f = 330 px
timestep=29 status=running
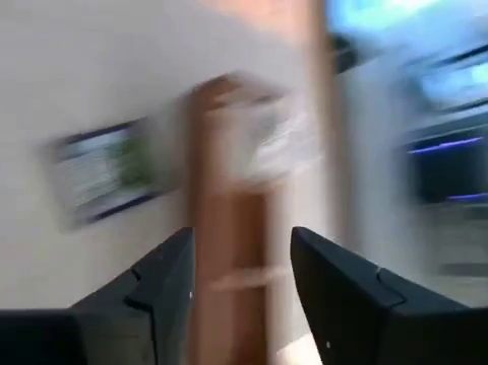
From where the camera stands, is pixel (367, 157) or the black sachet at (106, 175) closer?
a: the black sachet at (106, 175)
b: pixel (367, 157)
a
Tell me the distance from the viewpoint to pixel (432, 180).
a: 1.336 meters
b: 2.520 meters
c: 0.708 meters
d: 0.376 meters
b
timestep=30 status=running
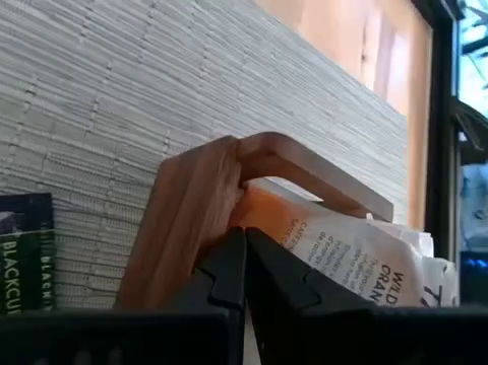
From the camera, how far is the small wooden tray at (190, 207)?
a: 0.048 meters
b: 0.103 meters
b
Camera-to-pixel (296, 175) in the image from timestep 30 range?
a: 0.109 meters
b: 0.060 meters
a
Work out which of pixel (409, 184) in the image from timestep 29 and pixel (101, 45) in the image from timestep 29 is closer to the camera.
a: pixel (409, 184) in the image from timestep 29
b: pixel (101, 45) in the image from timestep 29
b
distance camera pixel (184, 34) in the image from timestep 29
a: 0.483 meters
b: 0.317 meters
b
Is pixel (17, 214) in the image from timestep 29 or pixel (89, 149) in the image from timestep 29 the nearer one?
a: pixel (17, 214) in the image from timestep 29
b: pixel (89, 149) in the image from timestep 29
a
